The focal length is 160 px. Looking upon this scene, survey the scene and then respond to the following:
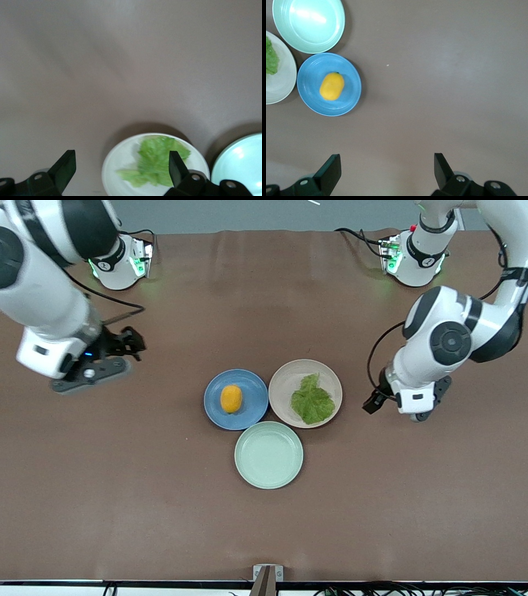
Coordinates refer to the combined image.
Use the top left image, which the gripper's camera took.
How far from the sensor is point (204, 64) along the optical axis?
0.29m

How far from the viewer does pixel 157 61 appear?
0.30 meters

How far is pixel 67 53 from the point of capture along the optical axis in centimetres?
30.9

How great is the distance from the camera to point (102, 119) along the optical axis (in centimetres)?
34.1

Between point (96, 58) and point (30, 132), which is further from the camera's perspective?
point (30, 132)

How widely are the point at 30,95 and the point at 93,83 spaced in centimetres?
14.5

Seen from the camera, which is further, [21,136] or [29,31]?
[21,136]

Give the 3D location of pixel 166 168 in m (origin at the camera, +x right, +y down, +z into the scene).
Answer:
(0.074, 0.149, 0.343)

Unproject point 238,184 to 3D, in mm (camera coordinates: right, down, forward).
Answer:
(64, 51, 94)

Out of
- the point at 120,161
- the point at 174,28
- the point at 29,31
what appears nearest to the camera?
the point at 174,28

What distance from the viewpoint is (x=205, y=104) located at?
313 mm

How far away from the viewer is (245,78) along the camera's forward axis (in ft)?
0.96

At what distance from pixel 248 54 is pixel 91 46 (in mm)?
286

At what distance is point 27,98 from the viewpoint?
34.4 centimetres

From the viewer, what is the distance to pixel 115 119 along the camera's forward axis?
1.112 feet

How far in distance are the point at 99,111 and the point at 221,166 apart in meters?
0.28

